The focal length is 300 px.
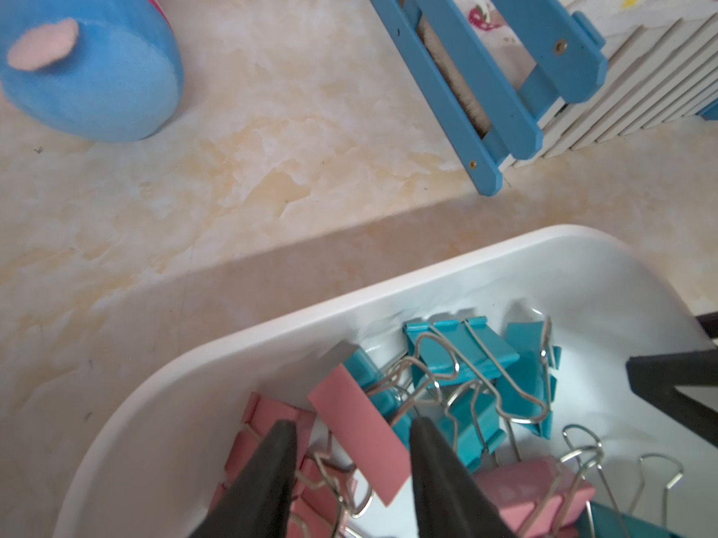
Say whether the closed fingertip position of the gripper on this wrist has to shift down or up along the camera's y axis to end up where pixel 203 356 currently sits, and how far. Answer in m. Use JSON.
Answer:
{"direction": "up", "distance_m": 0.023}

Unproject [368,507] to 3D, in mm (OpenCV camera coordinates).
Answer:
(4, 106, 145)

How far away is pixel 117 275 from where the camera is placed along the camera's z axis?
0.159 meters

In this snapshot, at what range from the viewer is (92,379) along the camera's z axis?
141mm

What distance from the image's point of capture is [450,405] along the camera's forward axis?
0.164 meters

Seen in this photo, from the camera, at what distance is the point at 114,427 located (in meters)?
0.088

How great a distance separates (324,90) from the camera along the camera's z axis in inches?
9.16

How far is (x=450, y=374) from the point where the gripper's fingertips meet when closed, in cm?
8.4

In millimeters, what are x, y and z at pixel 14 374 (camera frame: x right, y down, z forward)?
(-161, 46, 136)

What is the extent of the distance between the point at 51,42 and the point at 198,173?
81 millimetres

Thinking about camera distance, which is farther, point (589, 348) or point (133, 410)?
point (589, 348)

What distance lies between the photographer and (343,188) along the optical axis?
20.5 centimetres

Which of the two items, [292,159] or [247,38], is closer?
[292,159]

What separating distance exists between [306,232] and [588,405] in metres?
0.197

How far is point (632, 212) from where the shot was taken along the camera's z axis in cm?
24.9

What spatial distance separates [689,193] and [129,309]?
431 millimetres

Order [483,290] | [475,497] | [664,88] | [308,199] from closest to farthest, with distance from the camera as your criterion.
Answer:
[475,497] < [483,290] < [308,199] < [664,88]

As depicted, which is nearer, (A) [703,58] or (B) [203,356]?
(B) [203,356]

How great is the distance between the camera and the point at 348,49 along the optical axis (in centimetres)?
25.4

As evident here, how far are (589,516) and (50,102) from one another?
0.312 m

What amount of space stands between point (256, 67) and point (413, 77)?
128mm

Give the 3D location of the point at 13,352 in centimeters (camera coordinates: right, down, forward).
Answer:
(-16.5, 3.7, 13.9)

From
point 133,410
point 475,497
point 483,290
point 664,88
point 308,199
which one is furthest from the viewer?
point 664,88

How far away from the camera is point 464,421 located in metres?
0.156

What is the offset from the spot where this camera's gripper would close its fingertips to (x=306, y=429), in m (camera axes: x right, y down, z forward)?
(-0.021, 0.018, 0.040)

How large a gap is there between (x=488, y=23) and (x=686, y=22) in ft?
0.331

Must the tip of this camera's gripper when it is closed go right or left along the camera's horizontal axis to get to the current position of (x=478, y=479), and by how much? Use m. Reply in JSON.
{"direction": "right", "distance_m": 0.063}
